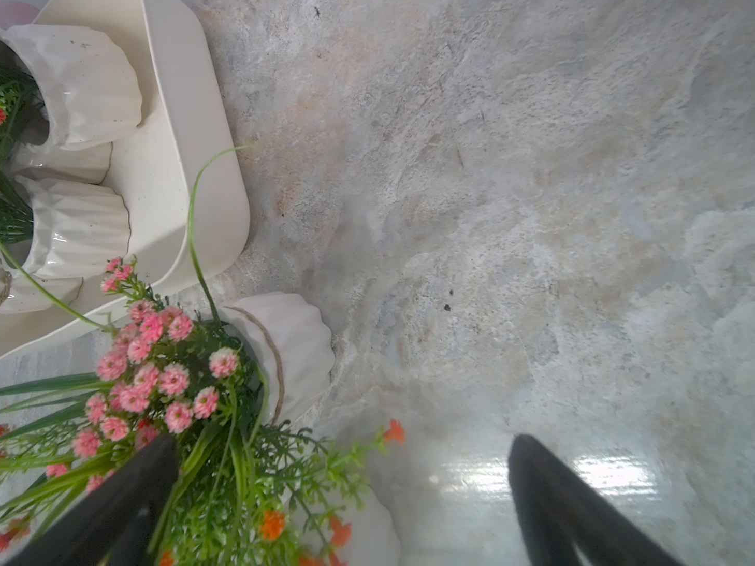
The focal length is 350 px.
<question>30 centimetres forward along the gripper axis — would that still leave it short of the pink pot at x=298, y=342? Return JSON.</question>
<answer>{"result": false}</answer>
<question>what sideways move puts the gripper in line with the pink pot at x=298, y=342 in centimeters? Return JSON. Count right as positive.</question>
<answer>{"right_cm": -3.7}</answer>
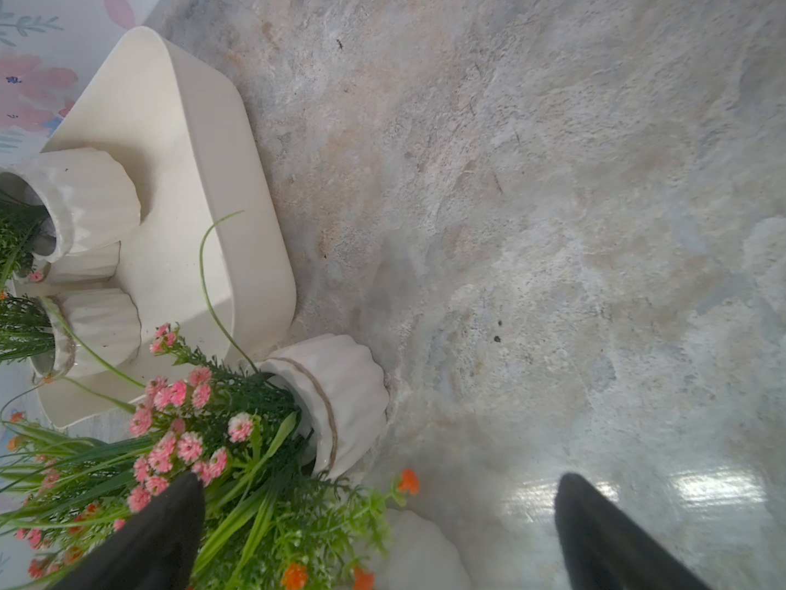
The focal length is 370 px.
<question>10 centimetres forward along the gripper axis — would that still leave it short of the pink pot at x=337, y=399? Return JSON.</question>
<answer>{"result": true}</answer>
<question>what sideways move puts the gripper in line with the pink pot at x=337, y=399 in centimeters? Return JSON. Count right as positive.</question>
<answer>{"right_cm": -3.4}</answer>
